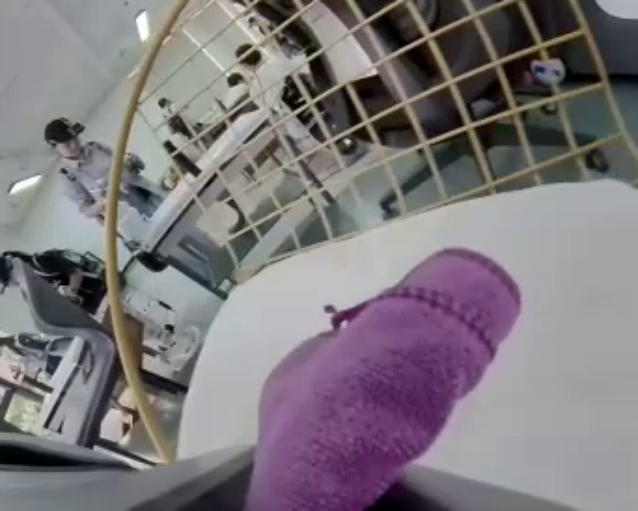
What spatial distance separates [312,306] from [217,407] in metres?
0.120

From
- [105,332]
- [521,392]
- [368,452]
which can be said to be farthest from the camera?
[105,332]

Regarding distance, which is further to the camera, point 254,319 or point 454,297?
point 254,319

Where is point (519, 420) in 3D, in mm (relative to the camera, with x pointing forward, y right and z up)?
(108, 101, -75)

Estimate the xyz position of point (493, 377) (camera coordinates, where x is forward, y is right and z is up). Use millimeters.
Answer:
(130, 95, -61)

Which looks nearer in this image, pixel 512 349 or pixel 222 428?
pixel 512 349

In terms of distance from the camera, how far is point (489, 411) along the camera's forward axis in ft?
0.392

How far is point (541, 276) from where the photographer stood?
0.147 m

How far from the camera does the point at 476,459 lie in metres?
0.106

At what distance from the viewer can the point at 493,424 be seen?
11.4cm

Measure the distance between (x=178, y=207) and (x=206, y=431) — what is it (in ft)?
3.095

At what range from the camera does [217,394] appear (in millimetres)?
212

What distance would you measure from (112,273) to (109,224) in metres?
0.054

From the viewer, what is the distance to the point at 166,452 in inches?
7.29

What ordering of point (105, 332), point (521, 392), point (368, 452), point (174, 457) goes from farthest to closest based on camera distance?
point (105, 332) → point (174, 457) → point (521, 392) → point (368, 452)

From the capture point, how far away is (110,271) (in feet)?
0.844

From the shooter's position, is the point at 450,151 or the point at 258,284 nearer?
the point at 258,284

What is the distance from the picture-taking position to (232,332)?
10.05 inches

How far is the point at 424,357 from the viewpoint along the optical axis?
0.188ft

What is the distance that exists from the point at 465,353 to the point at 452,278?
0.070 feet

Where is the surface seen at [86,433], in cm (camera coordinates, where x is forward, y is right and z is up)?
(52.5, -64.7, -46.8)

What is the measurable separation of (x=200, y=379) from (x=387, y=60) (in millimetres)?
326

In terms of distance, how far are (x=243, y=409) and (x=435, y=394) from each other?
18.8 cm
